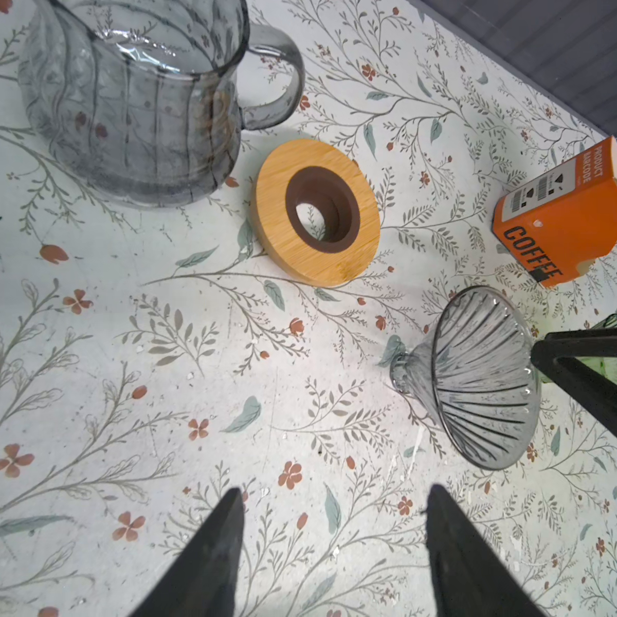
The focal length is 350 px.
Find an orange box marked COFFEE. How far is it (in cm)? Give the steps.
Pixel: (558, 219)
Opposite edges: (547, 171), (594, 259)
Size in pixels = sqrt((594 - 547)^2 + (259 - 171)^2) = 100 px
True size: about 9.9 cm
Depth = focal length * true size / size in pixels = 350 * 9.9 / 100 = 34.6 cm
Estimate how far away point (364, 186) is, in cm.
26.9
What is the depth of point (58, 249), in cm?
18.6
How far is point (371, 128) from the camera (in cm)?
32.0
